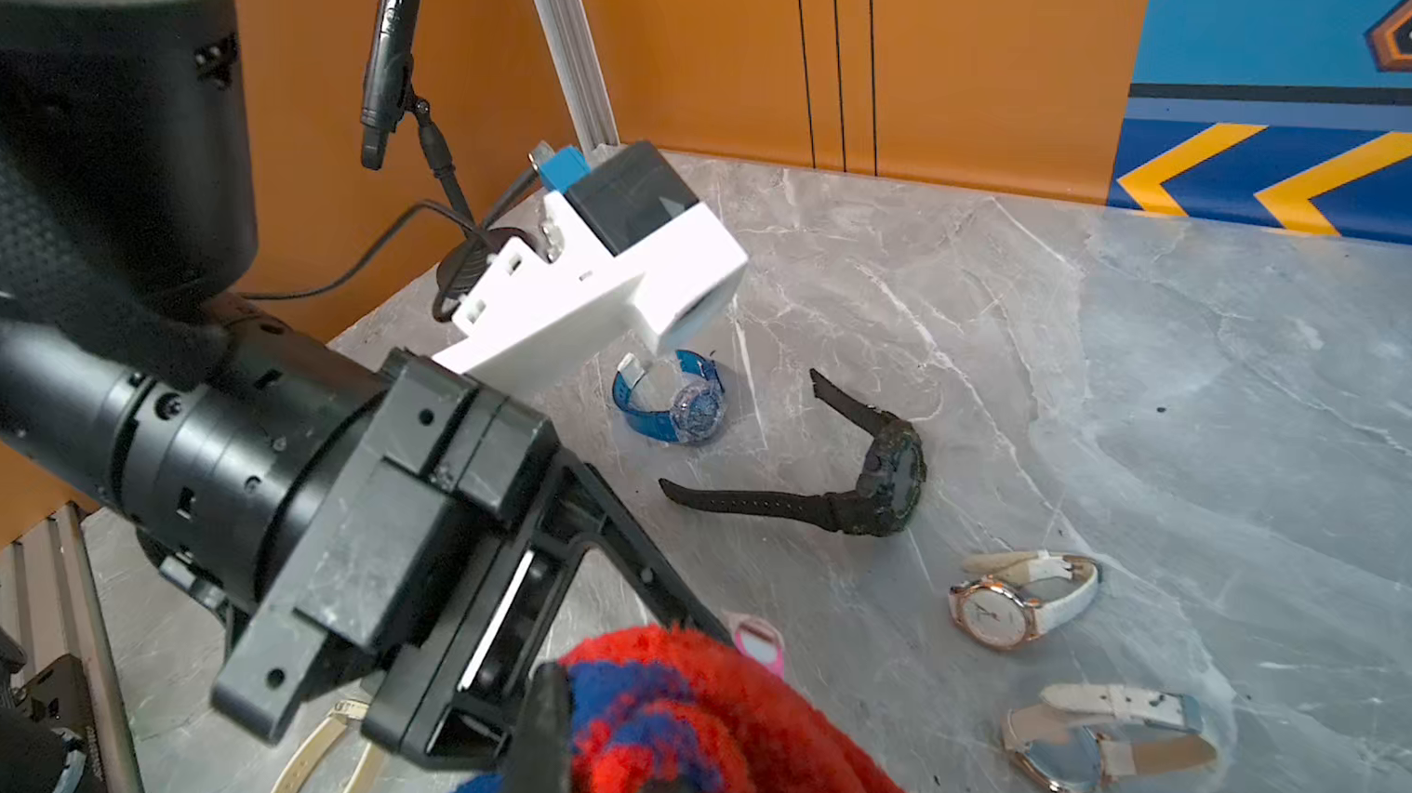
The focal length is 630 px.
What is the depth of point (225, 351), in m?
0.14
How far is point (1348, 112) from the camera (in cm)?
40.1
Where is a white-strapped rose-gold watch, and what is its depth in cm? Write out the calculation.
Position in the image: (1000, 615)
Edges: (1025, 551), (1025, 642)
Size in the image = 642 - 551 = 91 px
True size ≈ 4.3 cm
Distance = focal length × true size / size in the image = 630 × 4.3 / 91 = 29.8 cm
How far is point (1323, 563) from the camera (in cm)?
28.1
